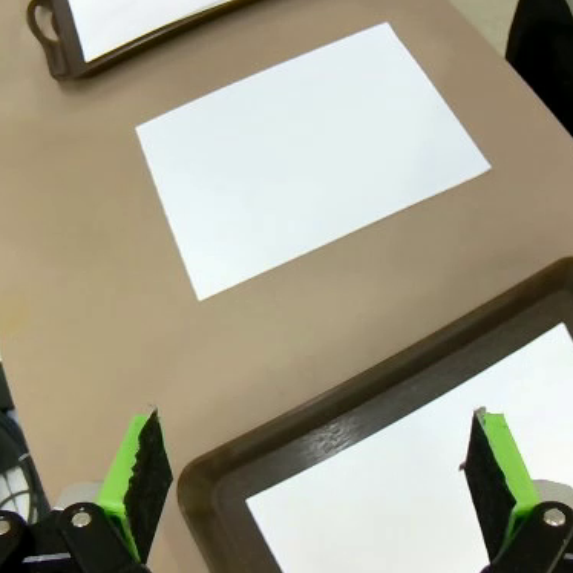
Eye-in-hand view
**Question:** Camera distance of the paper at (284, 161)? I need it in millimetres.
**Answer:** Maybe 520 millimetres.

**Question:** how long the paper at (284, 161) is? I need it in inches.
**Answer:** Roughly 11.5 inches.

